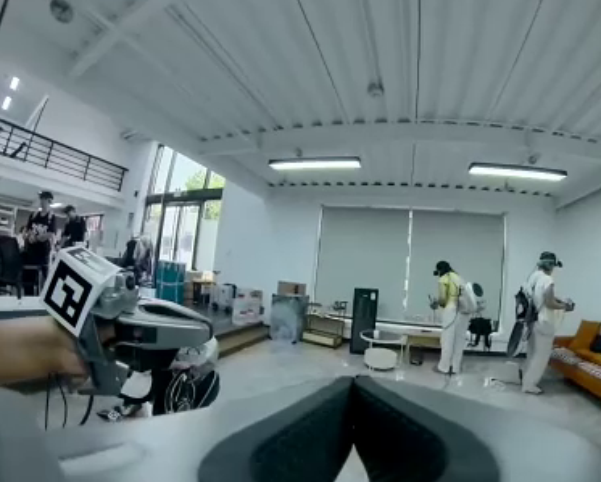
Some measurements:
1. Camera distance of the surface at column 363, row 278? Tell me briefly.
The surface at column 363, row 278 sits about 4.54 metres away.
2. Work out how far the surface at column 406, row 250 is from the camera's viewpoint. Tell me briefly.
About 4.28 metres.
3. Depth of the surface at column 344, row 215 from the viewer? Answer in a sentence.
The camera is 4.87 metres from the surface at column 344, row 215.
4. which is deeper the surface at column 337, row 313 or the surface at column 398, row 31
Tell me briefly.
It's the surface at column 337, row 313.
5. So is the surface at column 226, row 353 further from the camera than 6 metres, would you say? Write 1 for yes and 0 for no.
0
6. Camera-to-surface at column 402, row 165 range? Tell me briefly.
That's 3.48 metres.
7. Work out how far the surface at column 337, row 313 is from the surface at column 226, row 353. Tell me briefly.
Roughly 2.06 metres in a straight line.
